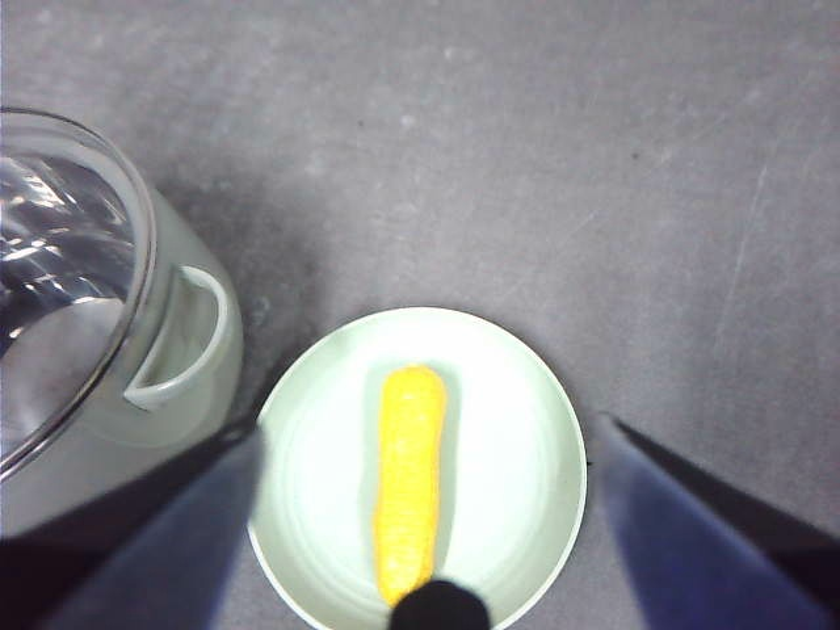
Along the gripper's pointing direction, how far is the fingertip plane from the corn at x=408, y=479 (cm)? 15.9 cm
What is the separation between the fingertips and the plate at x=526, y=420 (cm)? 24.9 cm
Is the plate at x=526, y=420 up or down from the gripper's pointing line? Down
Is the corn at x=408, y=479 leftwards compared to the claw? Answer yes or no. Yes
